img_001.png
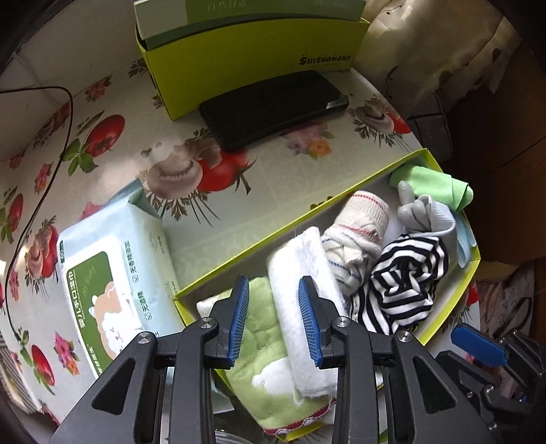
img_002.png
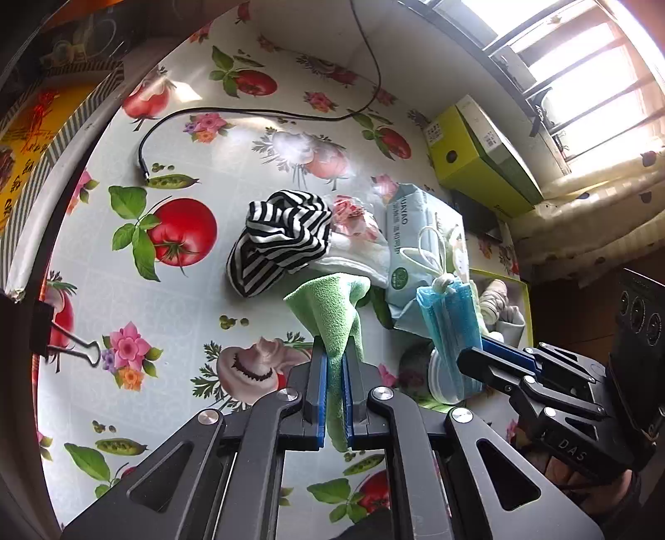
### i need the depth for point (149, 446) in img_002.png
Close to 0.140 m.

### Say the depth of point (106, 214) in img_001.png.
Close to 0.107 m.

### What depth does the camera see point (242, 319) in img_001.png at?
0.096 m from the camera.

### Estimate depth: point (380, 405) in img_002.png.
Its depth is about 0.073 m.

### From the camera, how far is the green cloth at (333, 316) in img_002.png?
Close to 0.108 m.

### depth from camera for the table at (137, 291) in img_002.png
Roughly 0.171 m.

